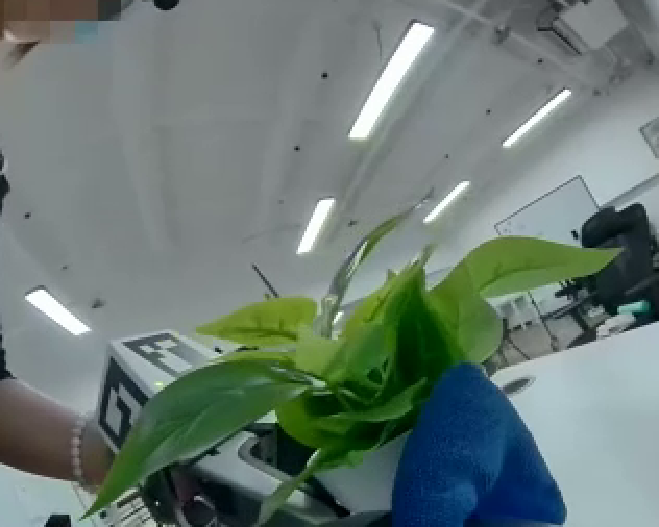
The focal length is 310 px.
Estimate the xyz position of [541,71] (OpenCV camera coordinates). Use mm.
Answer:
(2571, -2832, 3582)

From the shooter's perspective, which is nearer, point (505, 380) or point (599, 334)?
point (505, 380)

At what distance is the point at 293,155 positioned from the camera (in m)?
4.246

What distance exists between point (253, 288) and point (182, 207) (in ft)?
6.600

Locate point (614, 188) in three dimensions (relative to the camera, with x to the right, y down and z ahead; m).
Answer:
(4.226, -1.507, 3.750)

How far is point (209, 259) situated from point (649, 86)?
7.511 metres

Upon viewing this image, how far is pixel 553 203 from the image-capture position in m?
3.138

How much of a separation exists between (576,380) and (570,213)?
3.736m

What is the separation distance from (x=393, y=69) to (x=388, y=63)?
2.78 inches

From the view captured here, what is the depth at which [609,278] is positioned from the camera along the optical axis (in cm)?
140.3

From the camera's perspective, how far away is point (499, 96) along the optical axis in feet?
13.004

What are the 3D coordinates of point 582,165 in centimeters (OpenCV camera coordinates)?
(383.8, -186.4, 410.5)

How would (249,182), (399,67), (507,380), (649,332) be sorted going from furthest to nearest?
(249,182), (399,67), (507,380), (649,332)

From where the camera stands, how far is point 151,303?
5205mm

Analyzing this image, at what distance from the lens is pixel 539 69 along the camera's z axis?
3544 mm

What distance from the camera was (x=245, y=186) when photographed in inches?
175.21

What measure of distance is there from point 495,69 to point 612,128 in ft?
7.391

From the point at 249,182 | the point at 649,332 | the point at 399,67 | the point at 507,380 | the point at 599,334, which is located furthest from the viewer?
the point at 249,182

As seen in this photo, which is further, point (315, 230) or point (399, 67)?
point (315, 230)

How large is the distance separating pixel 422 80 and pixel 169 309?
4863 millimetres

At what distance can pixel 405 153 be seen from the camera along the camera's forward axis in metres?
4.684

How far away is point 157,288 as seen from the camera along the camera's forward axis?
208.08 inches

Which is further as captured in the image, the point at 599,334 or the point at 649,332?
the point at 599,334
